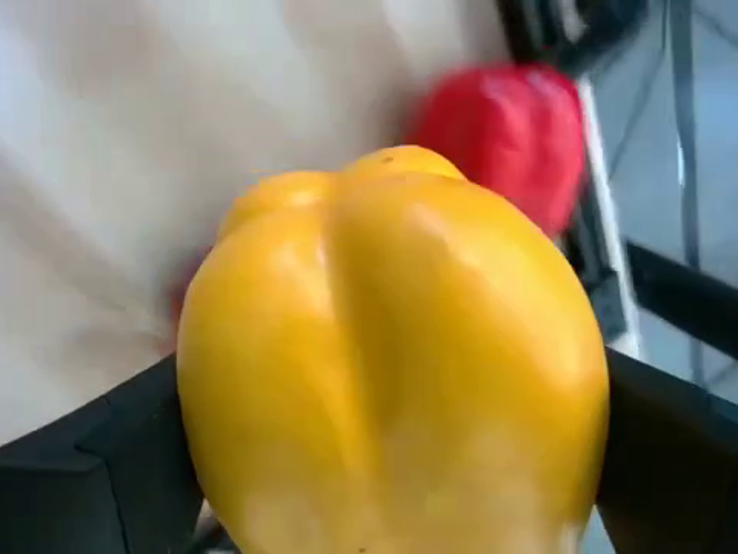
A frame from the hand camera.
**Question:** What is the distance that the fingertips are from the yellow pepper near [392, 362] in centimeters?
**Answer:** 3.9

